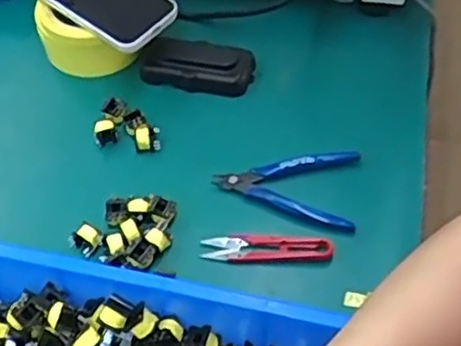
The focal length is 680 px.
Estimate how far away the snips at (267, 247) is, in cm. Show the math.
Edges: (202, 246), (334, 246)
Actual size across the line of sight ≈ 10.7 cm
Size in pixels = 334 - 202 = 132 px
Depth = focal length * actual size / size in pixels = 680 * 10.7 / 132 = 55.1 cm
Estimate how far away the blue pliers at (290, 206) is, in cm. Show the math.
Edges: (213, 177), (355, 230)
Actual size across the line of sight ≈ 12.9 cm
Size in pixels = sqrt((355 - 213)^2 + (230 - 177)^2) = 152 px
Depth = focal length * actual size / size in pixels = 680 * 12.9 / 152 = 57.7 cm
